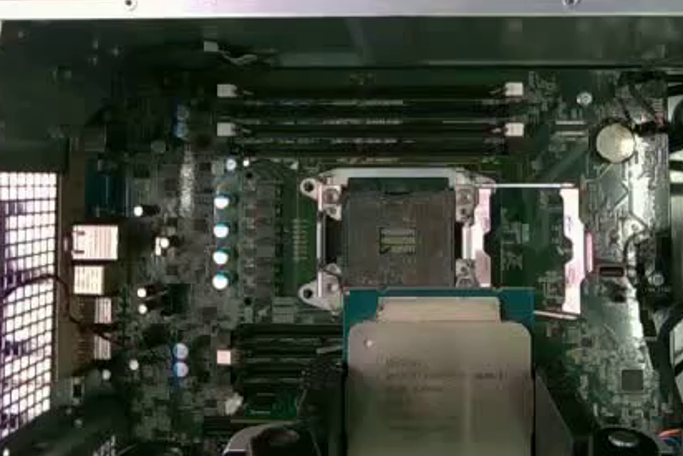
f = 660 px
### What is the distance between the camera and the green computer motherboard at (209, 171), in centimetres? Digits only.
35.1

